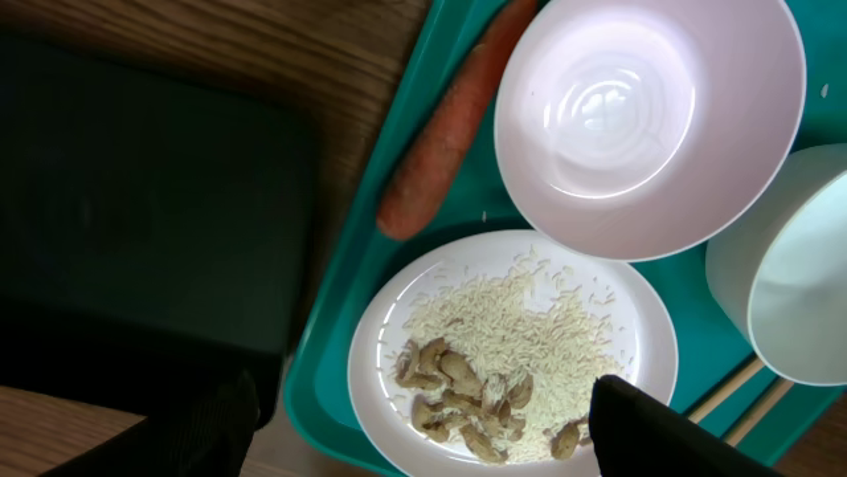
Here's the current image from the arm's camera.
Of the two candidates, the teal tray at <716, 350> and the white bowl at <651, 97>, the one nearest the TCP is the white bowl.
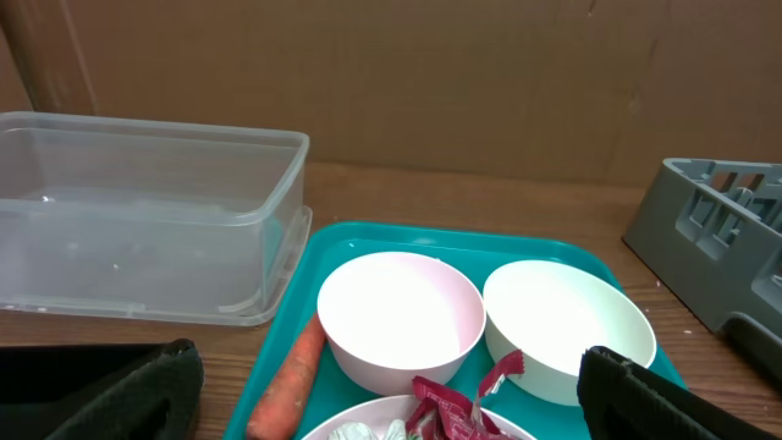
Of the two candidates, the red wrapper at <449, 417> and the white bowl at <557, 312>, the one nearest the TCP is the red wrapper.
